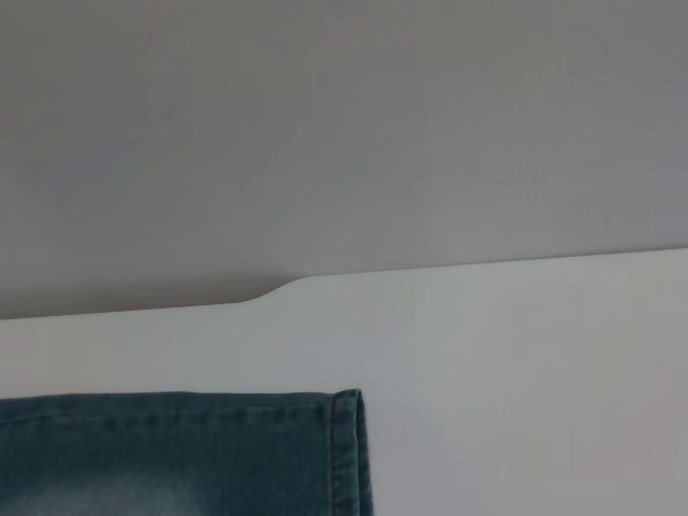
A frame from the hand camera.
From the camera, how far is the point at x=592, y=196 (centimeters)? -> 46.1cm.
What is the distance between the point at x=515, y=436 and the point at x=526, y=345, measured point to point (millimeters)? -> 74mm.
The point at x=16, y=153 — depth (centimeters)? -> 44.1cm.
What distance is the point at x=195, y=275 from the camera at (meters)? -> 0.548m.
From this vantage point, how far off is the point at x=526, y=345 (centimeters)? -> 46.3cm.
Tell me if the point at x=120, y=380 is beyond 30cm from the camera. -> Yes.
